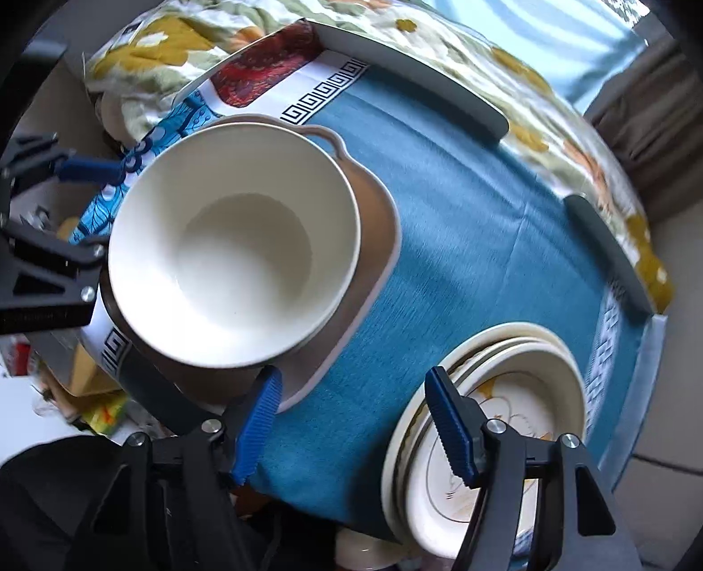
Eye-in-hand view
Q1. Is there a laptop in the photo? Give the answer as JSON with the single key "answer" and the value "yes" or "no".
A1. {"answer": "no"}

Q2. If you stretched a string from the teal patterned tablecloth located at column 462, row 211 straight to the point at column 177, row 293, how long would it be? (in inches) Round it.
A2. 9

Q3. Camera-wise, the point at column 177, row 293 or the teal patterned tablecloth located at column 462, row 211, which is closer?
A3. point at column 177, row 293

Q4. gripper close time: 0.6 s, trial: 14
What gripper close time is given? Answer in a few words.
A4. 0.6 s

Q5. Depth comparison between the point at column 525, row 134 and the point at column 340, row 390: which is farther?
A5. point at column 525, row 134

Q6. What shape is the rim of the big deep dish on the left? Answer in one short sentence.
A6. Its rim is round.

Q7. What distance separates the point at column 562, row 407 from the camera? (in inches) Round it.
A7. 6

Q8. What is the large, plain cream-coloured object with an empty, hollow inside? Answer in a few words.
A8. A bowl.

